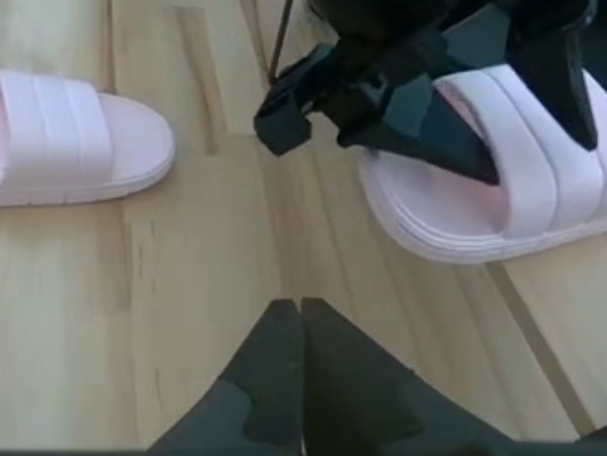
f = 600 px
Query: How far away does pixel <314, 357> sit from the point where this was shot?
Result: About 8.3cm.
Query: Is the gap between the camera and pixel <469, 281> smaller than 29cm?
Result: no
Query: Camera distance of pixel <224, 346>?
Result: Approximately 40.2cm.
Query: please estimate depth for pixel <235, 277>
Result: Around 43.5cm.
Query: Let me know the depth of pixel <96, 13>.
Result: Estimated at 56.4cm.
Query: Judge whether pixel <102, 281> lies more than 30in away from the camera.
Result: no
